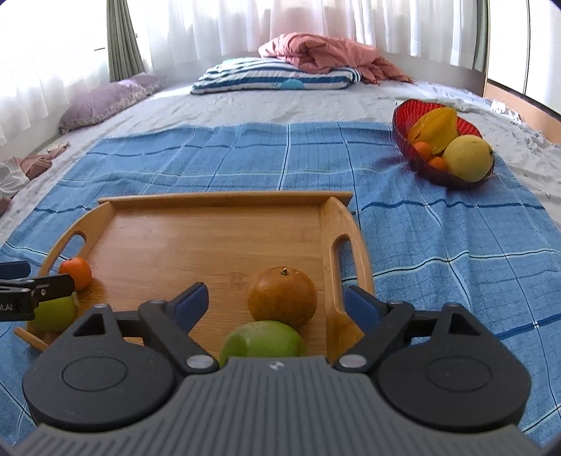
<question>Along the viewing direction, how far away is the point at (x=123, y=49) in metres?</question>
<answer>1.140</answer>
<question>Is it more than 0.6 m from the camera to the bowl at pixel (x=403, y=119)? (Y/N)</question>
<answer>N</answer>
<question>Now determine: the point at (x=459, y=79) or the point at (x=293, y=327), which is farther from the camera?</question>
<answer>point at (x=459, y=79)</answer>
